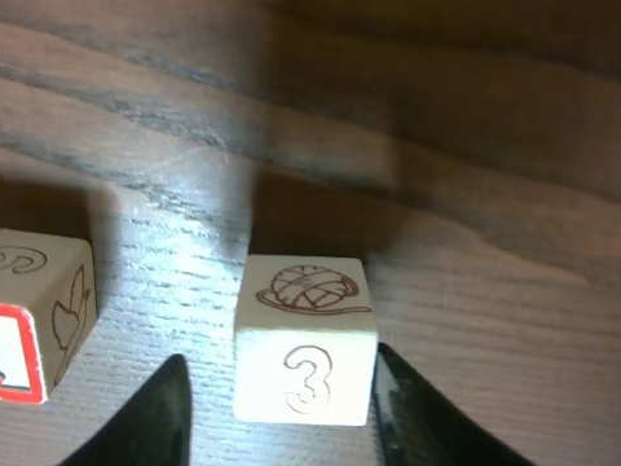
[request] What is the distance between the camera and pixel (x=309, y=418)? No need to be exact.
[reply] Around 9cm.
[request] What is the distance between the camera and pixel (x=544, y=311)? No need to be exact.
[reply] Around 12cm.
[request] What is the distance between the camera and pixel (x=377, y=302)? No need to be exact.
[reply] Around 12cm.
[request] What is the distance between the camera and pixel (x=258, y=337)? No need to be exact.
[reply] Around 9cm.
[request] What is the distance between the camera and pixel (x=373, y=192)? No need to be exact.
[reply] Around 11cm.
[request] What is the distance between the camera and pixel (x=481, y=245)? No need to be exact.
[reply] Around 11cm.
